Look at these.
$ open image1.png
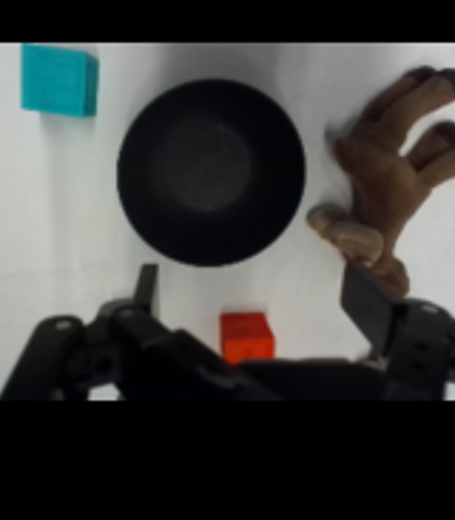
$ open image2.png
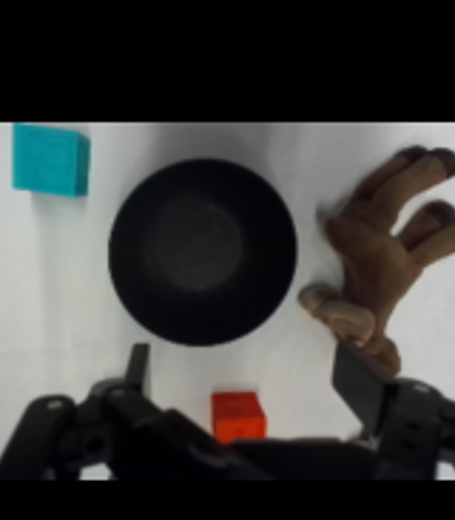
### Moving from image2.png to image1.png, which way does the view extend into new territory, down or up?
down

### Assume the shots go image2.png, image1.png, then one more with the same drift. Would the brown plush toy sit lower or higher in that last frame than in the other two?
higher

